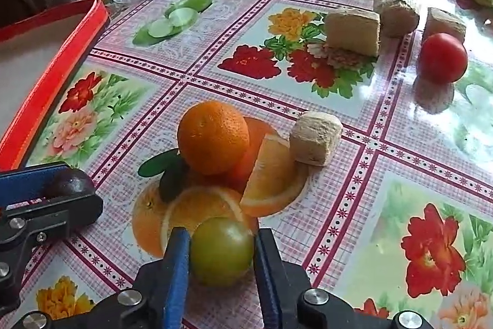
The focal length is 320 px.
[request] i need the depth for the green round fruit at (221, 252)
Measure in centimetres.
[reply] approximately 11.2 centimetres
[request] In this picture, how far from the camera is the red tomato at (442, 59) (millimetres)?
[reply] approximately 147 millimetres
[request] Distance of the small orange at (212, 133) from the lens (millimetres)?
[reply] approximately 139 millimetres
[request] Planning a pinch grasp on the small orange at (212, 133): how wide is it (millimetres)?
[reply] approximately 34 millimetres
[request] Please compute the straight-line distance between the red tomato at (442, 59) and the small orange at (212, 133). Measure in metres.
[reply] approximately 0.142 metres
